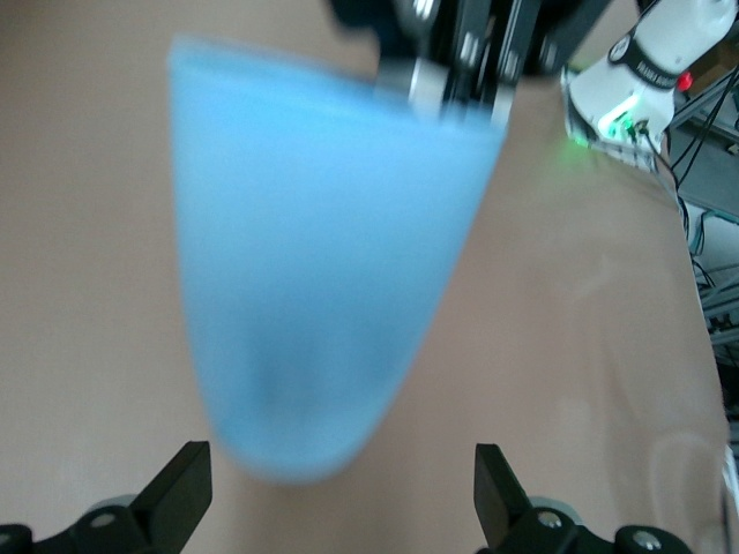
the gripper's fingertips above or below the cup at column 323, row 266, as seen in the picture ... below
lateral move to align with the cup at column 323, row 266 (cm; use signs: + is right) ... -1.3
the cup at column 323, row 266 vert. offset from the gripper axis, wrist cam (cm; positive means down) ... -6.5
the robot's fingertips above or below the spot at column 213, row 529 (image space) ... above
